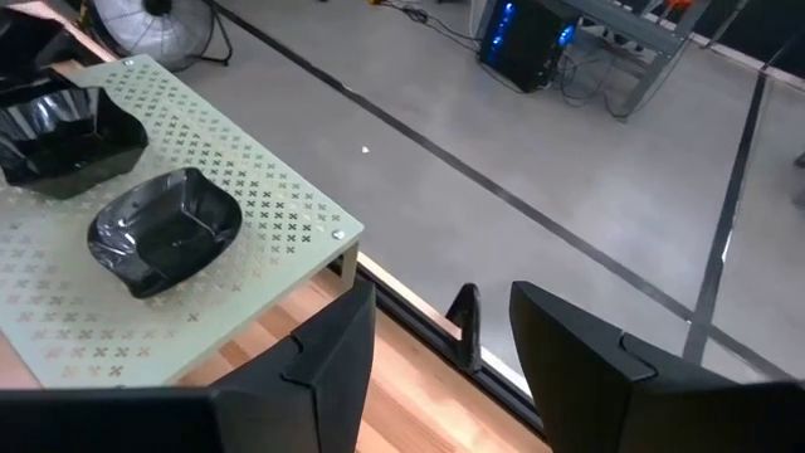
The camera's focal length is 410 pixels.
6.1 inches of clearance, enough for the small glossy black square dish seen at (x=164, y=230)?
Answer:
yep
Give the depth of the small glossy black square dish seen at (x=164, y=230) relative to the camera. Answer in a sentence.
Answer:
From the viewpoint of this photo, the small glossy black square dish seen at (x=164, y=230) is 28.6 centimetres away.
